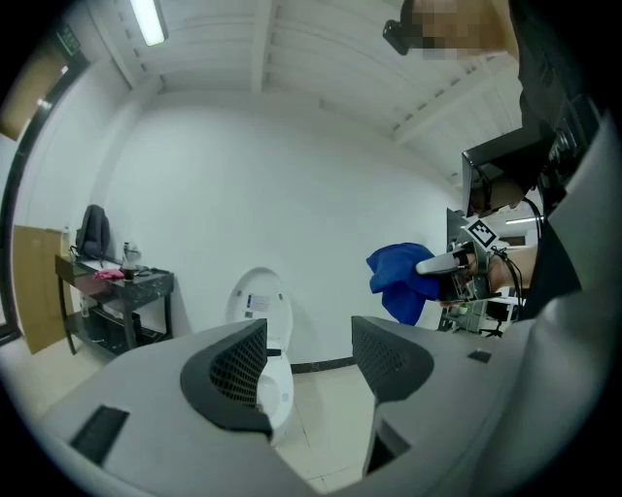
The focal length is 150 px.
Q1. Now determine: the spot at pixel (289, 371) or the spot at pixel (303, 264), which is farther from the camera? Tell me briefly.
A1. the spot at pixel (303, 264)

Q2. What's the depth to the spot at pixel (315, 285) in mm? Answer in a sentence.
A2. It's about 1185 mm away.

Q3. How far does the camera sit from the spot at pixel (278, 277) in mm? Tell me briefly.
A3. Roughly 1050 mm.

Q4. Distance of the spot at pixel (362, 227) relative to the spot at pixel (181, 250) in mm? Answer in a sentence.
A4. It's about 1576 mm.

Q5. distance camera the spot at pixel (362, 227)
I need it in mm. Answer in a sentence.
A5. Its depth is about 1362 mm.

